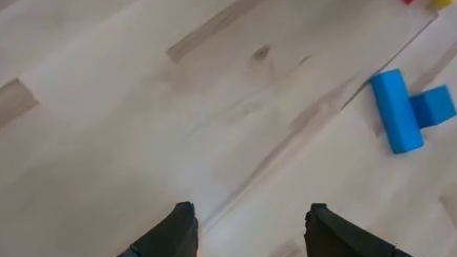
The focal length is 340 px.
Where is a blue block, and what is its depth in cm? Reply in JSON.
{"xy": [404, 138], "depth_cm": 30.7}
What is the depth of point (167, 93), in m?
0.263
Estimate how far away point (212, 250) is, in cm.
26.1
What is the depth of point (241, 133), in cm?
27.8
